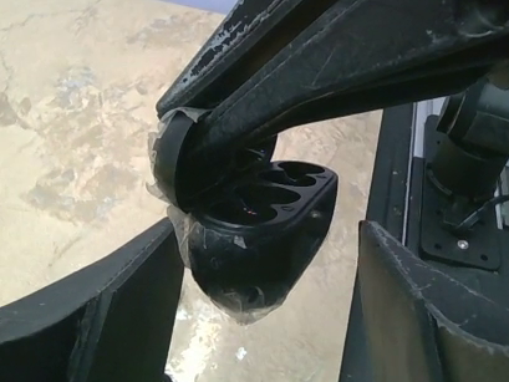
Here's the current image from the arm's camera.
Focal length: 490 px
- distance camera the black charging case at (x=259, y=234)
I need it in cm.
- 10.1 cm.
